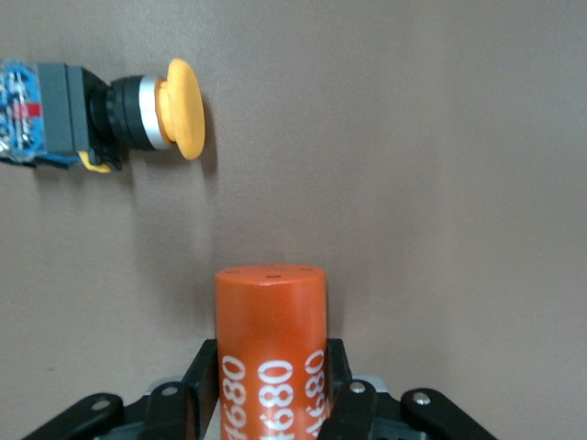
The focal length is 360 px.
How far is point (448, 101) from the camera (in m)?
0.178
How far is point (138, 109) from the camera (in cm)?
13.4
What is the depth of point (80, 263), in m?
0.158
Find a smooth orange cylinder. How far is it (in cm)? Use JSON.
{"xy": [270, 304], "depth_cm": 12.6}
